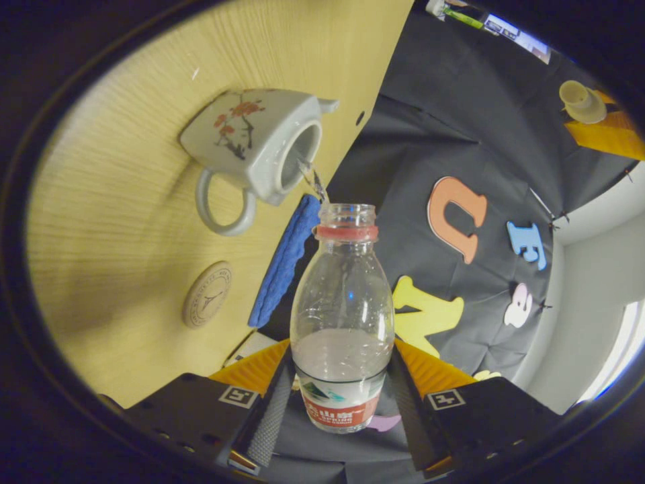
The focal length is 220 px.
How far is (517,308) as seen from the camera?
683mm

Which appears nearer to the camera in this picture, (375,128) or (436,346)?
(436,346)

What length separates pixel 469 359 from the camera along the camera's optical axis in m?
0.613

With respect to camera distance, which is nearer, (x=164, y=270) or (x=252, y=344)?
(x=164, y=270)

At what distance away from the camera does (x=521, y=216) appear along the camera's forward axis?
2.673 ft

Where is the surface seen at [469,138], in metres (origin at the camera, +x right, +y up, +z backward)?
(0.730, 0.615, -0.792)

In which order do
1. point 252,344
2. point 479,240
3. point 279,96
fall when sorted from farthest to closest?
point 479,240 > point 252,344 > point 279,96

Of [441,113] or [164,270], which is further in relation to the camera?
[441,113]

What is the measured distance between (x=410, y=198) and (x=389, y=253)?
9.96 inches

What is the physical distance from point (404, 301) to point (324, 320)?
638 millimetres

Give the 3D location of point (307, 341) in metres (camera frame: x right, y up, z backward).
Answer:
(-0.010, -0.062, -0.108)

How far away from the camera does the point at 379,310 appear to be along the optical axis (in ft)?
0.349

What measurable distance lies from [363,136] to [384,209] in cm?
37.8

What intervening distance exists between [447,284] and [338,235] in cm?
75.1

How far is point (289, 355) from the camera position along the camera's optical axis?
0.118 metres

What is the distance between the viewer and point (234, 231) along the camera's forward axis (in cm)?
12.0

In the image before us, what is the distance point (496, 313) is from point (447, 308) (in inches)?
12.75

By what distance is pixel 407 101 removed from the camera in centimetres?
76.6

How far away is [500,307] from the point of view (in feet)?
2.224

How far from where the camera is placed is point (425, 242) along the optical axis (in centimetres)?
71.4

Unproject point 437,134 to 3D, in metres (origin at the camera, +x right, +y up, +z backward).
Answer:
(0.530, 0.597, -0.806)

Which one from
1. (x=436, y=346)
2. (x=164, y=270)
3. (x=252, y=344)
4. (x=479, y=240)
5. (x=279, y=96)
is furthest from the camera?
(x=479, y=240)

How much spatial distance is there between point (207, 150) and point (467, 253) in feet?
2.981
